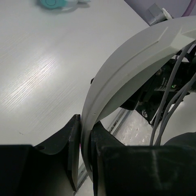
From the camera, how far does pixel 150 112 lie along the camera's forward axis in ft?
1.912

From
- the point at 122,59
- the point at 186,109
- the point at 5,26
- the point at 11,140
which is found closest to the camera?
the point at 122,59

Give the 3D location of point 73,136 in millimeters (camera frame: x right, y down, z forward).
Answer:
(-14, 22, 92)

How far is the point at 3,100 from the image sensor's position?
16.68 inches

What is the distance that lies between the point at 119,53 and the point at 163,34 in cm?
2.7

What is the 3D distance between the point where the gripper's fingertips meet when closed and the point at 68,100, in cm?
35.3

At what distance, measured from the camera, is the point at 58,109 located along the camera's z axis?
1.552 ft

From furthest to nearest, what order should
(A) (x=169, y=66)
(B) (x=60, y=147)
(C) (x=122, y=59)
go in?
1. (A) (x=169, y=66)
2. (C) (x=122, y=59)
3. (B) (x=60, y=147)

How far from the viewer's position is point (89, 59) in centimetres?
55.9

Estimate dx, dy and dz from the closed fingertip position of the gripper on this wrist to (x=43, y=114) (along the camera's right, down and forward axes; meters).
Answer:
(-0.145, 0.029, 0.306)

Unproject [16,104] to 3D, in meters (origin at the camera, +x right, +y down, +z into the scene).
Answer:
(-0.227, 0.016, 0.434)

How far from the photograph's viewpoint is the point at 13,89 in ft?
1.445

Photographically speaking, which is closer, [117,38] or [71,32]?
[71,32]

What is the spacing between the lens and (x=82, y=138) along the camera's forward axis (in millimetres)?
109

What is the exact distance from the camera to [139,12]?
713 mm

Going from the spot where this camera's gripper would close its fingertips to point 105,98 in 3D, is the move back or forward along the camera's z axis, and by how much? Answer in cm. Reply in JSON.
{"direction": "back", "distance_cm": 5.3}

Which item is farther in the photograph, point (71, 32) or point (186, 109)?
point (186, 109)

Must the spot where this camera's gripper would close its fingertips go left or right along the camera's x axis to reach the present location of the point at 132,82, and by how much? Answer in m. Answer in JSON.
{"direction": "right", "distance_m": 0.036}

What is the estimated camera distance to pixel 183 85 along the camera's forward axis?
285 mm

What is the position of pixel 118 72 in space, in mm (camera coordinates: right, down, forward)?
(12, -14, 93)

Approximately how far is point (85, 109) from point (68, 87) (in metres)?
0.403

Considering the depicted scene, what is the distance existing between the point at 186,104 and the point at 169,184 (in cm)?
73.9

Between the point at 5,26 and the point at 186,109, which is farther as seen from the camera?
the point at 186,109

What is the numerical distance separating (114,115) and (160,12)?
0.363 metres

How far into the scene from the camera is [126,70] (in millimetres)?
89

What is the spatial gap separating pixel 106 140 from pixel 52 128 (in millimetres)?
397
